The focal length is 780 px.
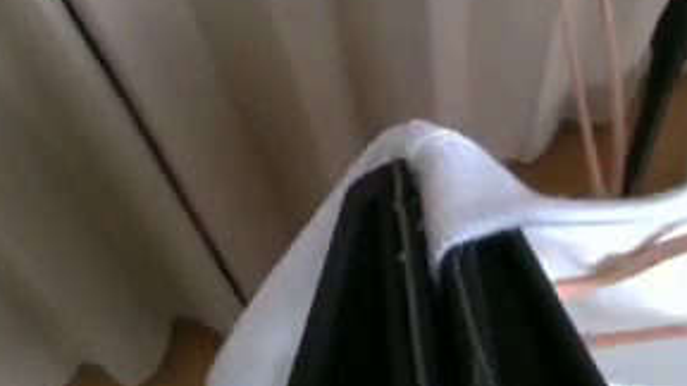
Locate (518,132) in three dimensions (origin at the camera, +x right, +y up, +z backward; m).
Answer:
(0.310, 0.107, -1.373)

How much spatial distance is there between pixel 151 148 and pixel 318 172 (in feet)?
0.873

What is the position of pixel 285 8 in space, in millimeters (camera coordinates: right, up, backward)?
(-68, 215, -917)

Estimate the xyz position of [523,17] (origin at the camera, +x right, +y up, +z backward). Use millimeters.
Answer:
(264, 256, -1141)

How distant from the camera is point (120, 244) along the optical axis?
3.816ft

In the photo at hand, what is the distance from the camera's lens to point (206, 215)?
1.116m

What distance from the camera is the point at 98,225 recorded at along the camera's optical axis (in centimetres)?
111.8

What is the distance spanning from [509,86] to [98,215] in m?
0.665

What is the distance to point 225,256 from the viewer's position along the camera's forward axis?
3.977 ft

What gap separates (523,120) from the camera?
135.5cm

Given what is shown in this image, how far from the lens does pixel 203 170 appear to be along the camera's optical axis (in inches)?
41.58

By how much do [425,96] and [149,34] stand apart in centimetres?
44.7

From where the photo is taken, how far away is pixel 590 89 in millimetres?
1413

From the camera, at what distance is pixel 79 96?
0.891m

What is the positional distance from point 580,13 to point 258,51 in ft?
1.770

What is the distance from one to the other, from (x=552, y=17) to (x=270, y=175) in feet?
1.593

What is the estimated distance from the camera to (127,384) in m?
1.360
